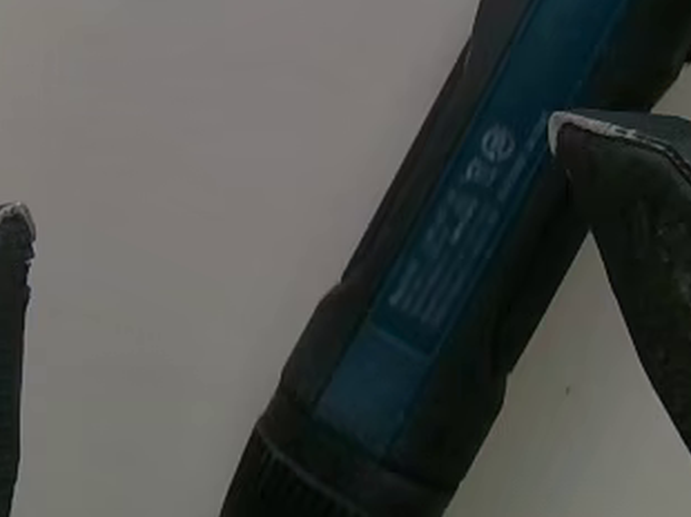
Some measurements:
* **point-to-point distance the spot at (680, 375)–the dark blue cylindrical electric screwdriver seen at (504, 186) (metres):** 0.064
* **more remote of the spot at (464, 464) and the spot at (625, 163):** spot at (464, 464)
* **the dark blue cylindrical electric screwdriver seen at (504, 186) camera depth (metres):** 0.143
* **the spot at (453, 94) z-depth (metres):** 0.150
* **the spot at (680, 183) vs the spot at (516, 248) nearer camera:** spot at (680, 183)
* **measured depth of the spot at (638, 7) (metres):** 0.141
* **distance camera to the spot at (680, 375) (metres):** 0.083
